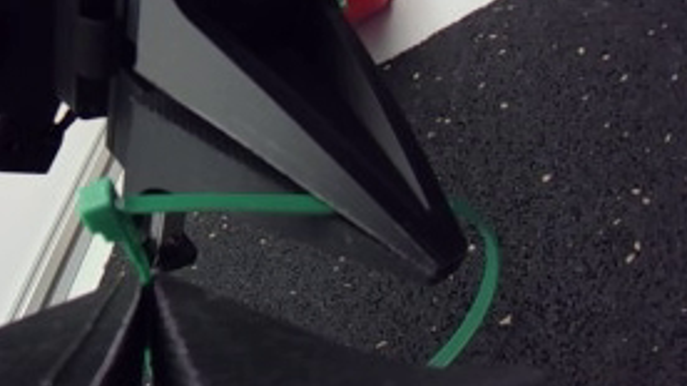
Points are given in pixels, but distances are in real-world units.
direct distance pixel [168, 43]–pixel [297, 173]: 37 millimeters.
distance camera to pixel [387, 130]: 112 millimeters.
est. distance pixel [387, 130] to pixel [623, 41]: 254 millimeters.
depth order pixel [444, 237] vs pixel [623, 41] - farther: Pixel [623, 41].
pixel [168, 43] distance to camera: 106 millimeters.
